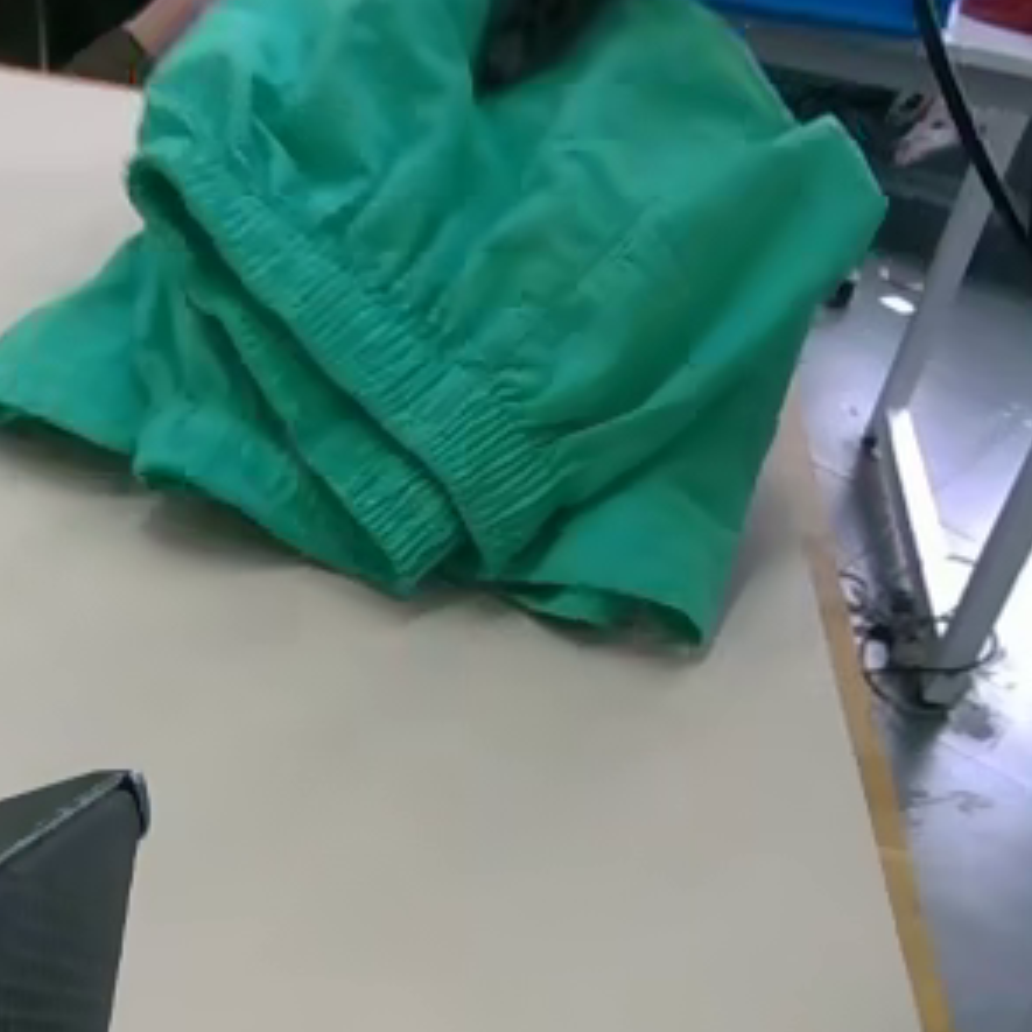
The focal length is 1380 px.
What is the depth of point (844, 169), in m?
0.355
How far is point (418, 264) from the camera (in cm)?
36.9
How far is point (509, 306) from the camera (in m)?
0.361
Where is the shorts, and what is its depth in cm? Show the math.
Pixel: (470, 246)
Edge pixels: (146, 121), (785, 388)
Span in the image = √((785 − 146)² + (388 − 121)²) = 693 px
Actual span ≈ 18.4 cm
Depth = focal length × actual span / span in the image = 1380 × 18.4 / 693 = 36.6 cm
